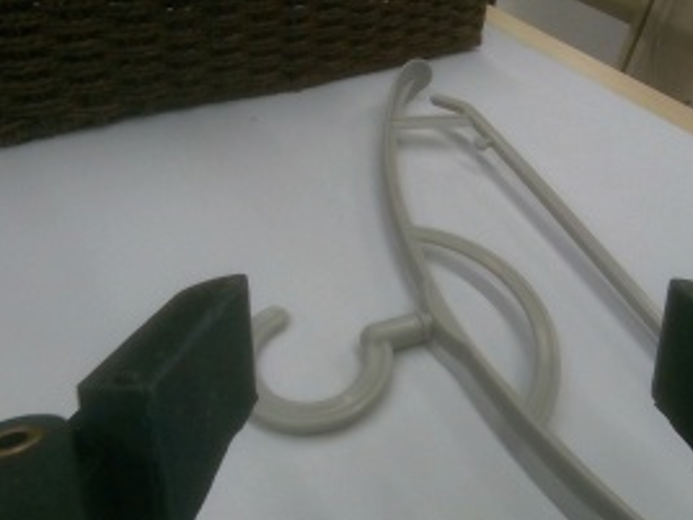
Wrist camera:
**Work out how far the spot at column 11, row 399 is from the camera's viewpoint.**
8.2 inches

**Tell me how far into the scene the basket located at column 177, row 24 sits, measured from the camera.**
13.1 inches

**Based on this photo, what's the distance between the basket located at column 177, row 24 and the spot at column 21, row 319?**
7.4 inches

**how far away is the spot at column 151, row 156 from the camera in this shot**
12.8 inches

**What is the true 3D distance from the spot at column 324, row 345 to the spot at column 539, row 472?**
3.8 inches

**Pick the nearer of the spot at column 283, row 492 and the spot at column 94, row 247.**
The spot at column 283, row 492

